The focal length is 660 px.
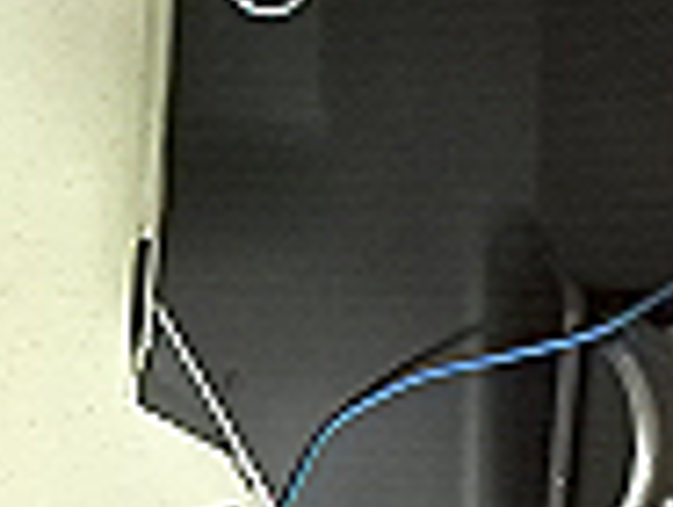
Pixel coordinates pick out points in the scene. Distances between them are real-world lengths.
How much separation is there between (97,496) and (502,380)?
0.47 meters

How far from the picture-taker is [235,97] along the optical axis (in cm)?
39.0

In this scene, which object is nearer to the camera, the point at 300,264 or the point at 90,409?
the point at 300,264

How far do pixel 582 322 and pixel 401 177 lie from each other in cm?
13.3

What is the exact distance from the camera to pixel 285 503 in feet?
1.17

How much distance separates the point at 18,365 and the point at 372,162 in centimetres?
44.8

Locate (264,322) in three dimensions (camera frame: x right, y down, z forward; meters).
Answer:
(-0.042, 0.040, 0.383)

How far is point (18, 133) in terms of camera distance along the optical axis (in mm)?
638

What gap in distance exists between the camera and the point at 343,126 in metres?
0.40

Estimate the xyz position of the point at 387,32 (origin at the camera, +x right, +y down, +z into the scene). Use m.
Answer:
(0.031, -0.137, 0.408)

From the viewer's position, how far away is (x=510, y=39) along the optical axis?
1.371ft

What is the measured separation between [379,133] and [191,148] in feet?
0.37

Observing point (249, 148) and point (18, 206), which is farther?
point (18, 206)

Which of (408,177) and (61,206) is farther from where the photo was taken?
(61,206)

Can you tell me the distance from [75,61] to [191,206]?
350 millimetres

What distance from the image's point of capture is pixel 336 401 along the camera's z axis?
0.37 m

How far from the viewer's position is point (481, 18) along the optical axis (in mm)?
416

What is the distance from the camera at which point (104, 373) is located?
2.145 feet

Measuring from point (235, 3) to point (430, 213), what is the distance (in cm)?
17.1

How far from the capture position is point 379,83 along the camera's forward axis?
0.41 meters

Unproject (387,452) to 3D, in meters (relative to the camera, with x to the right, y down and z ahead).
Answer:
(0.028, 0.112, 0.369)
